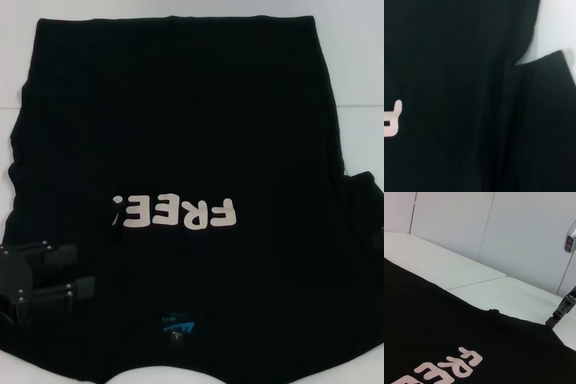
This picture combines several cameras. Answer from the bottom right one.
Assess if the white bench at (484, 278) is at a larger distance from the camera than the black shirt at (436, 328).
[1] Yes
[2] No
1
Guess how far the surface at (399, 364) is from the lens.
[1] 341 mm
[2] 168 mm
1
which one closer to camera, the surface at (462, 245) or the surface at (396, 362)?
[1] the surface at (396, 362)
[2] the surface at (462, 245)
1
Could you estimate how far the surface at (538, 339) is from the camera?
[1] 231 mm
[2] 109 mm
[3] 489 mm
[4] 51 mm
3
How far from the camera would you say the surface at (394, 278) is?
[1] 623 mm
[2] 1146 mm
1
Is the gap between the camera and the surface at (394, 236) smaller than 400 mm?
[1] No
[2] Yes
1
